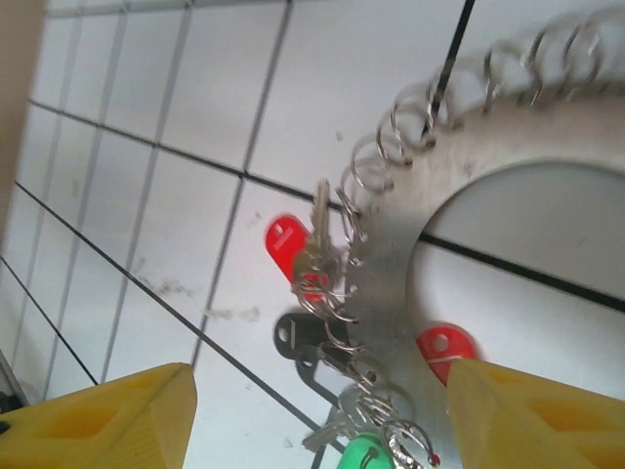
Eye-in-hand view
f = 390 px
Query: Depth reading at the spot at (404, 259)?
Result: About 15.6 cm.
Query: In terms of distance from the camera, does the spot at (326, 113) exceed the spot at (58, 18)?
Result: No.
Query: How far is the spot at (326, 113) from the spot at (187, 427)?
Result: About 14.7 cm.
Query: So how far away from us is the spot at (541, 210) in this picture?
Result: About 12.8 cm.
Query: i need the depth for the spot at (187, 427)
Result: About 8.9 cm.
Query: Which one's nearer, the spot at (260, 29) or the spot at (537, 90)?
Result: The spot at (537, 90).
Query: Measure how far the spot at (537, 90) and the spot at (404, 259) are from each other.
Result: About 7.6 cm.
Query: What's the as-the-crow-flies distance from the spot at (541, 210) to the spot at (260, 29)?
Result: About 17.8 cm.
